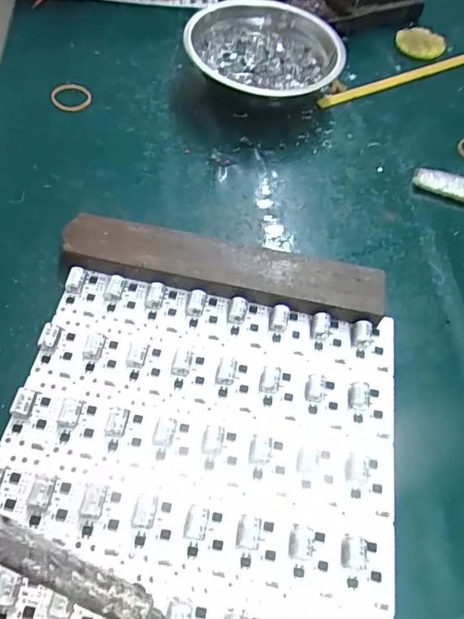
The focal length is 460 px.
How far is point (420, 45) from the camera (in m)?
0.430
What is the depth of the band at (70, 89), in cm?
37.3
